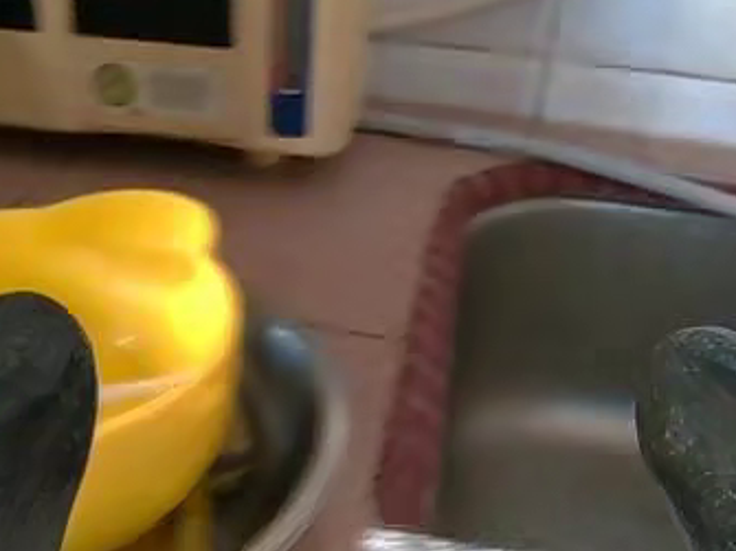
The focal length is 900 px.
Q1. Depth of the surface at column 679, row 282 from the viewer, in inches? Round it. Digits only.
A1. 18

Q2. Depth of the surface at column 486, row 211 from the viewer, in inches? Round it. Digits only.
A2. 17

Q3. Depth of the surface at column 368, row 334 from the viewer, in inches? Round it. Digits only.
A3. 12

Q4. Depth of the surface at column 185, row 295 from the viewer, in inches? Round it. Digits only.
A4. 9

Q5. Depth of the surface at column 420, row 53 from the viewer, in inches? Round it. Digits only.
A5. 21

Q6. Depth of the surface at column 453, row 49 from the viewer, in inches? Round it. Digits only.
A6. 20

